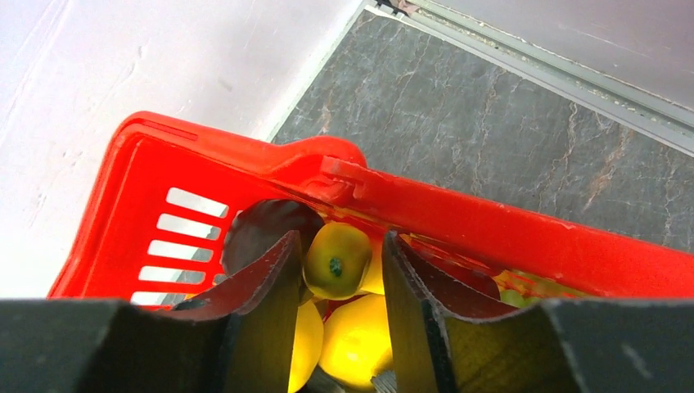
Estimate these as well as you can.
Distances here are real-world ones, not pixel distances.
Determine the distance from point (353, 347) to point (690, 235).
0.241 m.

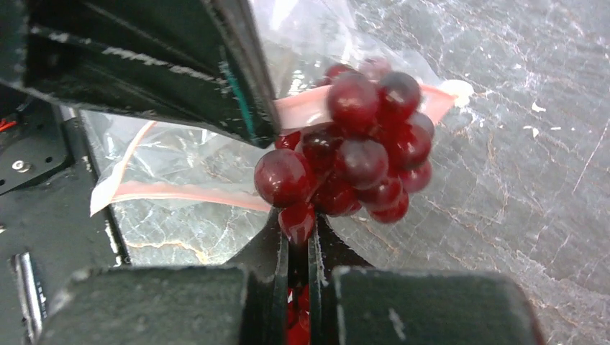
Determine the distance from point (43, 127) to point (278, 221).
0.290 m.

